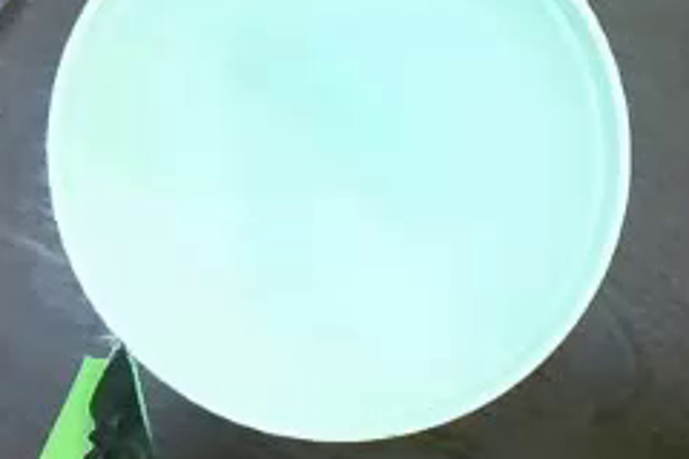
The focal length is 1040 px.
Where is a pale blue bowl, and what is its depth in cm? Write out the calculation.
Pixel: (337, 116)
Endpoints: (47, 153), (627, 153)
Apparent span = 627 - 47 = 580 px
Physical span: about 11.2 cm
Depth = focal length * physical span / apparent span = 1040 * 11.2 / 580 = 20.1 cm
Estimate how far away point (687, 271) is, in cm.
25.7
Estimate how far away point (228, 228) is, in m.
0.196
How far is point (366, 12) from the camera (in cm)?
21.0
